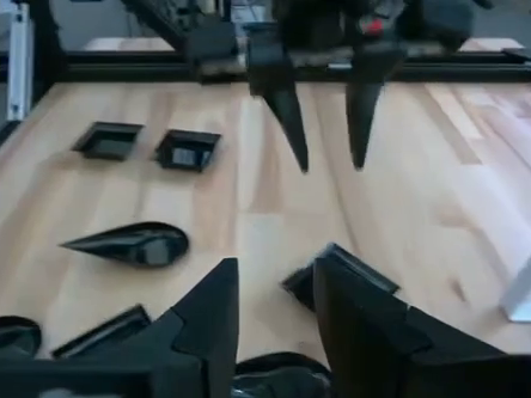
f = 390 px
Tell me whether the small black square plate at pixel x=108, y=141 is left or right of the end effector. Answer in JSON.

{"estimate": "left"}

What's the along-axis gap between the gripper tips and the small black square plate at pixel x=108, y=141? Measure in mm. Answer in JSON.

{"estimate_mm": 340}

